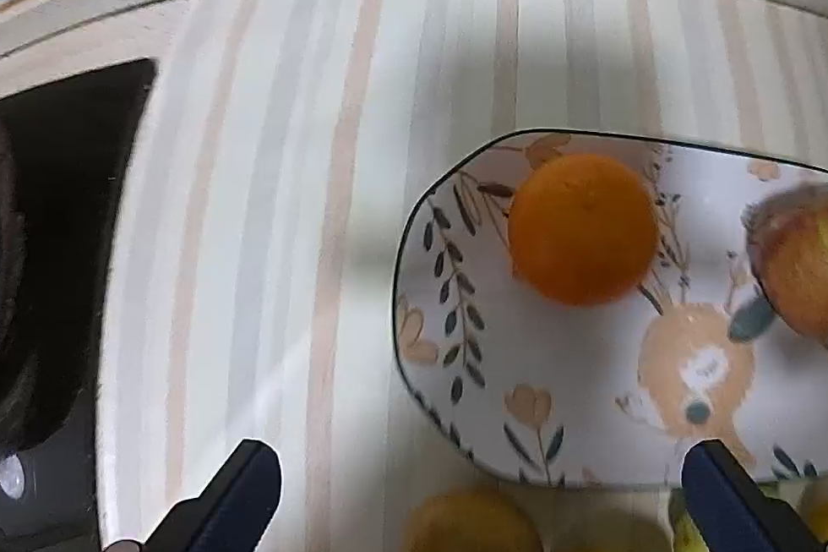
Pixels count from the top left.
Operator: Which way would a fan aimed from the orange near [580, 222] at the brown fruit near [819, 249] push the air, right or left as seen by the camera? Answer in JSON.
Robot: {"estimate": "right"}
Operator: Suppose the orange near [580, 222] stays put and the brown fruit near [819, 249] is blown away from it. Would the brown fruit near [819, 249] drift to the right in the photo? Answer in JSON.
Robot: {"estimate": "yes"}
